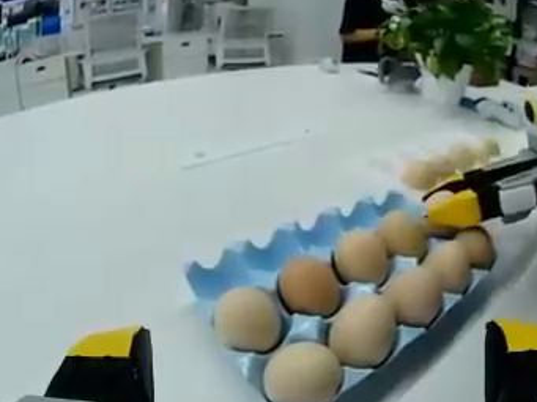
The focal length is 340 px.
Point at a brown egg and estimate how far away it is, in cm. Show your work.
Pixel: (307, 281)
Edges: (279, 282), (339, 288)
Apparent span = √((339 - 279)² + (288 - 282)²) = 60 px
True span ≈ 4.0 cm
Distance from the camera = focal length · true span / apparent span = 340 · 4.0 / 60 = 22.7 cm
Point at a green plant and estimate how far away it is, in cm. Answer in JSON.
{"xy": [454, 32], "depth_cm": 75.5}
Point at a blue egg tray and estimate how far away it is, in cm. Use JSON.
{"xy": [248, 262], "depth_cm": 25.6}
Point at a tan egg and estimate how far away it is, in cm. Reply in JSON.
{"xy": [304, 372], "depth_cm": 15.0}
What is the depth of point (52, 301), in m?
0.207
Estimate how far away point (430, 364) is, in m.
0.203
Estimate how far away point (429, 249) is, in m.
0.270
